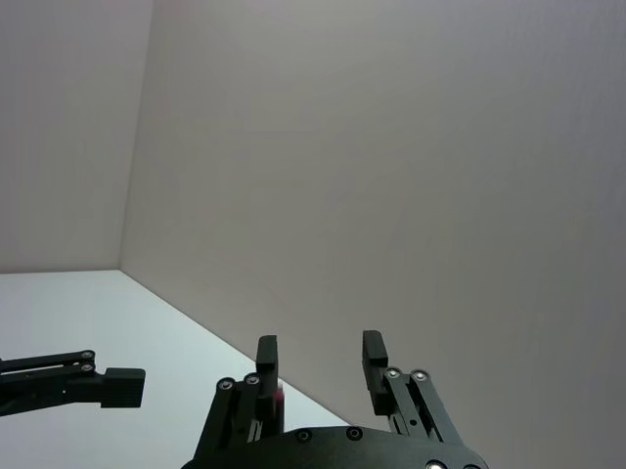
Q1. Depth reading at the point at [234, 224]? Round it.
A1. 57 centimeters.

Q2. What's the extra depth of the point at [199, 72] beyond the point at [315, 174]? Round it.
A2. 15 centimeters.

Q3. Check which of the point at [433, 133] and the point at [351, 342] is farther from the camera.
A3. The point at [351, 342].

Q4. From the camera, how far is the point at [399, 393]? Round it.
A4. 13 centimeters.

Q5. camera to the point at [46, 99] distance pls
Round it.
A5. 62 centimeters.

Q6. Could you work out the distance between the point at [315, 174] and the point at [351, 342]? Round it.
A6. 21 centimeters.

